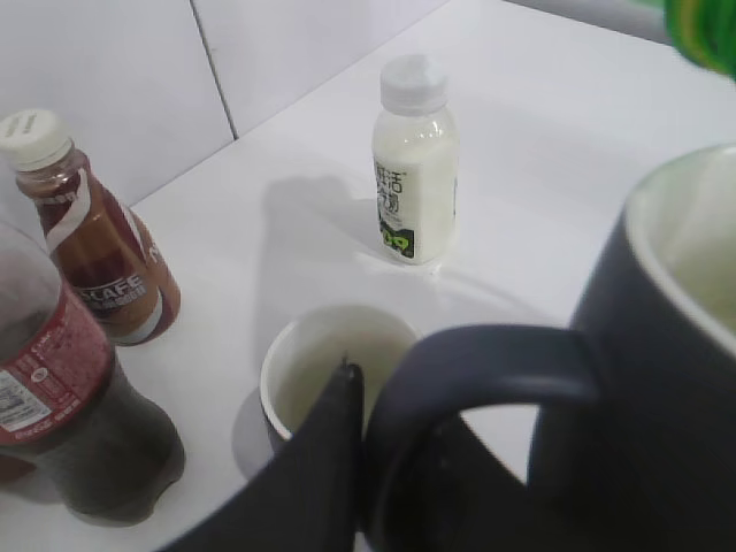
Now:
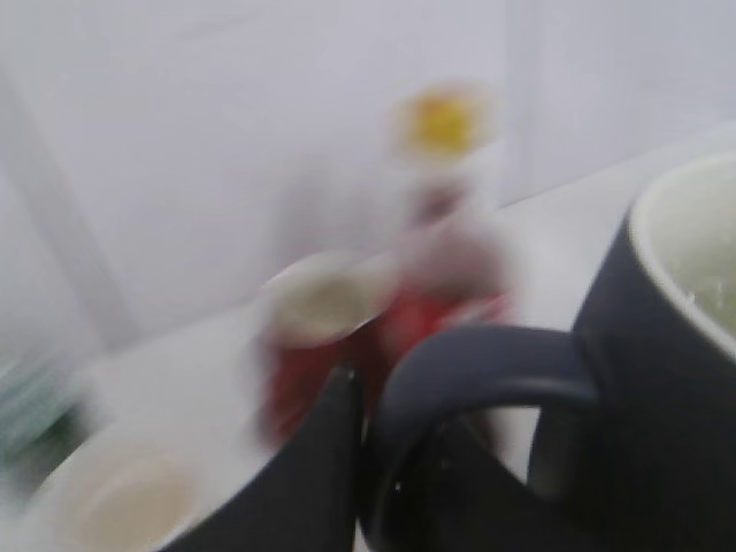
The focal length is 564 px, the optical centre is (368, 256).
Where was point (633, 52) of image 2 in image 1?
out of view
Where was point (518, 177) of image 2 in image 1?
[220, 111]
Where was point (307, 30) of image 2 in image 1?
out of view
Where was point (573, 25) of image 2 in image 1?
out of view
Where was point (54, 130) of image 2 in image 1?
out of view
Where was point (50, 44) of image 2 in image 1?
out of view
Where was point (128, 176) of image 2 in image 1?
out of view
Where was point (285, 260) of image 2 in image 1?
out of view
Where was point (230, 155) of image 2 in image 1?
out of view
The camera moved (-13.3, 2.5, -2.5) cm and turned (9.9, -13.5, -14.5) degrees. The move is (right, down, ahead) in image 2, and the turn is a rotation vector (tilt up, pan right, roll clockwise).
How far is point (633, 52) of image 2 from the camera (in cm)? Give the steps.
In image 1: out of view, so can't triangulate
Estimated depth ≈ 55.2 cm
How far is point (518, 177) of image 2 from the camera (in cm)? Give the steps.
In image 1: (220, 111)
Lens distortion: small
Without the rotation = (220, 111) rotated by (-9.9, 13.5, 14.5) degrees = (384, 199)
Parallax in x = 384 - 518 = -134 px
Pixels from centre = 384 - 368 = 16 px
Depth = (focal length × move right - pixels from centre × move ahead) / parallax = (564 × (-13.3) - 16 × (-2.5)) / (-134) = (-7501.2 - (-40)) / (-134) = -7461.2 / (-134) = 55.7 cm
